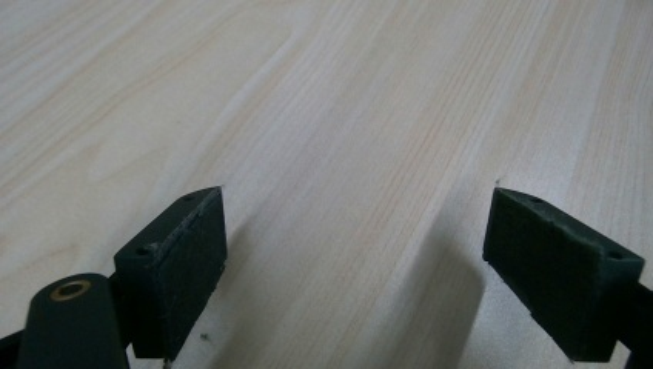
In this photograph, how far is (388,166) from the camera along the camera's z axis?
0.118 m

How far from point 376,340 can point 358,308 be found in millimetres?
10

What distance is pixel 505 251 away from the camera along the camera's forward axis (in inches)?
3.30

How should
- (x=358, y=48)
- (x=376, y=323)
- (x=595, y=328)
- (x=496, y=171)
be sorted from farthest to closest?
(x=358, y=48)
(x=496, y=171)
(x=376, y=323)
(x=595, y=328)

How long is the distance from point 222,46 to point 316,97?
4.7cm

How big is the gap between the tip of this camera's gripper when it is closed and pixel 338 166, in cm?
1.5

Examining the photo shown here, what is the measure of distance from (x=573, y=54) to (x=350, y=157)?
11.1cm

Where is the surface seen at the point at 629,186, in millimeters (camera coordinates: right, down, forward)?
(108, 1, 118)

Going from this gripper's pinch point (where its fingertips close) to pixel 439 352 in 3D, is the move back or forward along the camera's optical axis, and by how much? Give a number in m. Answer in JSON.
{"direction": "back", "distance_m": 0.018}

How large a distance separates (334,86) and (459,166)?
5.6 centimetres

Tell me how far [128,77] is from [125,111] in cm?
1.6

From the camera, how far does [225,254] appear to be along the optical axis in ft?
0.337

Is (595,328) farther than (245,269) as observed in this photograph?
No

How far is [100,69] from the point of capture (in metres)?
0.132

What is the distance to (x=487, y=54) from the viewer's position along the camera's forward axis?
140mm

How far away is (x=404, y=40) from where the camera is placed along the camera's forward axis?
0.142 m

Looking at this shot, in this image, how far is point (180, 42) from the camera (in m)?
0.139

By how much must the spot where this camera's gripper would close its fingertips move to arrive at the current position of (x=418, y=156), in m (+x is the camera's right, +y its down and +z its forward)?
(0.023, -0.017, 0.007)

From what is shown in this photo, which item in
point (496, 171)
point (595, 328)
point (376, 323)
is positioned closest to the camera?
point (595, 328)

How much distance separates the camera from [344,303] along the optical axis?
0.326 ft

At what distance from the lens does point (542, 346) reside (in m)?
0.096

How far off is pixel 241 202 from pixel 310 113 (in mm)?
43

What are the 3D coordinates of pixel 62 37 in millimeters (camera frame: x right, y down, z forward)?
(-109, -61, 138)

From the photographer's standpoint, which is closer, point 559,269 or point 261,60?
point 559,269

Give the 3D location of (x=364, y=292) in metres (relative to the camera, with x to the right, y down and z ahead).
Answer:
(0.012, 0.033, 0.101)

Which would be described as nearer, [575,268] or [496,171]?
[575,268]

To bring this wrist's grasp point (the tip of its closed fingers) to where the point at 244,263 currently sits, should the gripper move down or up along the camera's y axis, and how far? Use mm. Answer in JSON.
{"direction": "down", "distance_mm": 18}
